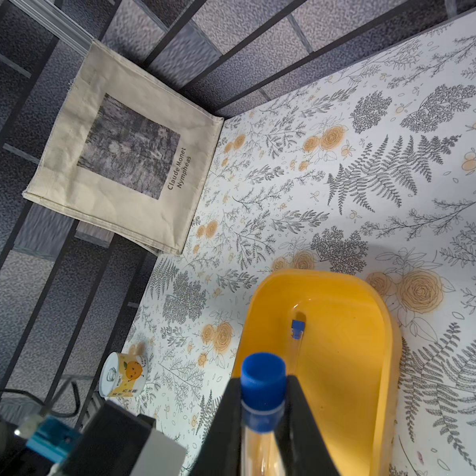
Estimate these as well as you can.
Would you say the small printed can is wider than 58 millimeters? Yes or no?
=> Yes.
Depth-wise, the yellow tray or the small printed can: which comes first?
=> The yellow tray.
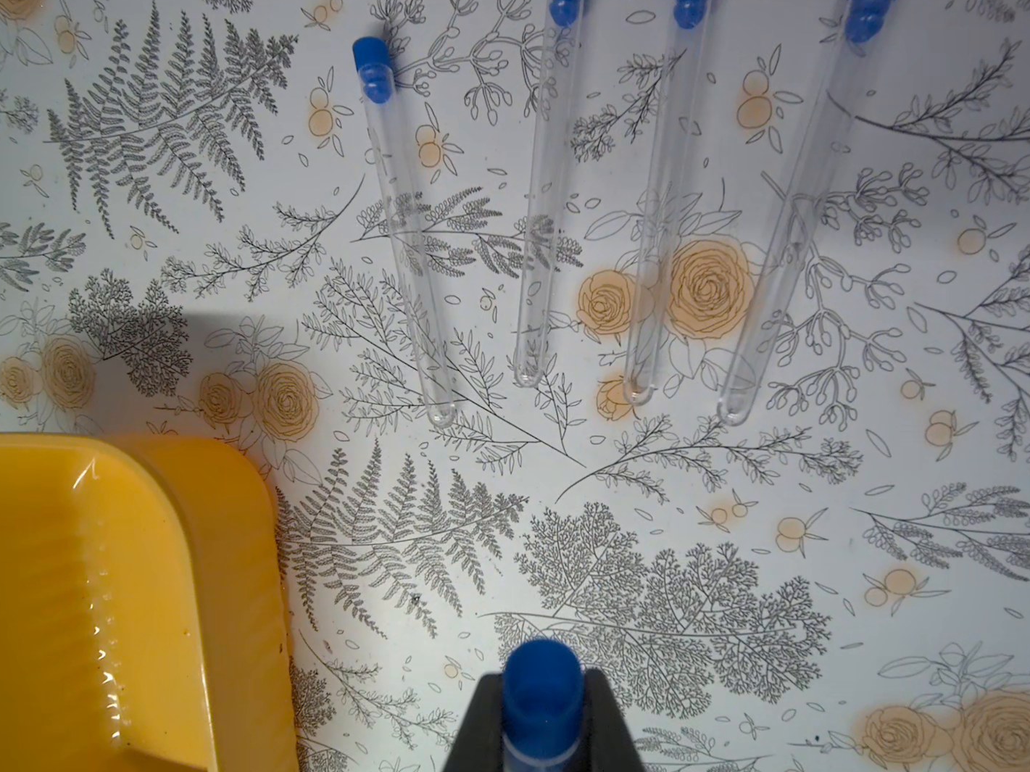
Depth-wise, the blue cap at (545,691) or the test tube at (371,51): which comes first?
=> The blue cap.
